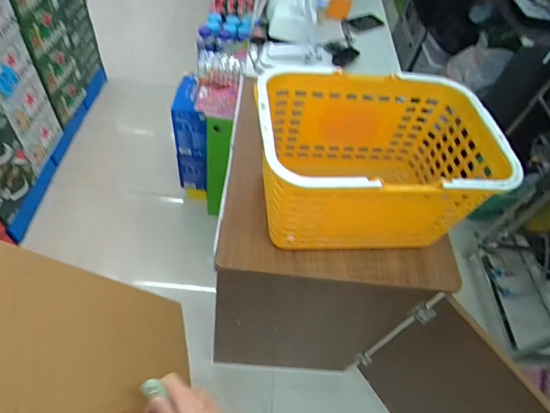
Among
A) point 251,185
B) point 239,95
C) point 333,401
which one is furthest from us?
point 333,401

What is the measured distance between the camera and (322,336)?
3.941ft

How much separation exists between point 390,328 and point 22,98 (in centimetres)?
150.7

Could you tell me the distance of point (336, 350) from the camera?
122.1 centimetres

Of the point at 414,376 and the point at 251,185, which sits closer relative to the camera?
the point at 251,185

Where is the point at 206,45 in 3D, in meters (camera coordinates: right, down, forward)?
(-0.231, -0.541, 1.247)

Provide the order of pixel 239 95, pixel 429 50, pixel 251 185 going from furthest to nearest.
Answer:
pixel 429 50
pixel 239 95
pixel 251 185

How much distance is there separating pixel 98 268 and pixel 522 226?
179.0 cm

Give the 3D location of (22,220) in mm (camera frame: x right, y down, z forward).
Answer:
(-996, 57, 1466)

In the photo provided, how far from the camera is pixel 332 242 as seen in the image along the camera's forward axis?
708 millimetres

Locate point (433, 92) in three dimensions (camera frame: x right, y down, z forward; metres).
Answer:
(0.309, -0.222, 0.723)

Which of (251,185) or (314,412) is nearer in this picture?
(251,185)

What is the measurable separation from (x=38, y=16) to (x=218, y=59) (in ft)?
2.54

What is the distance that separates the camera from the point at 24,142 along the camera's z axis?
1.43m

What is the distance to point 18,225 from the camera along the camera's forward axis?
1.44 meters

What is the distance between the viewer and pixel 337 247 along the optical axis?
0.72 meters

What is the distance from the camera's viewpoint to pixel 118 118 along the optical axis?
1.96 meters

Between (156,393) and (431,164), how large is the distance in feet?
2.24

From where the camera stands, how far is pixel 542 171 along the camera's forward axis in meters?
1.45

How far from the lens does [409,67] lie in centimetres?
230.8

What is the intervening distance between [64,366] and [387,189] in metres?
0.50

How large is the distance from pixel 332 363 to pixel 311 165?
2.463 ft

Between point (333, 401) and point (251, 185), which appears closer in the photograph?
point (251, 185)
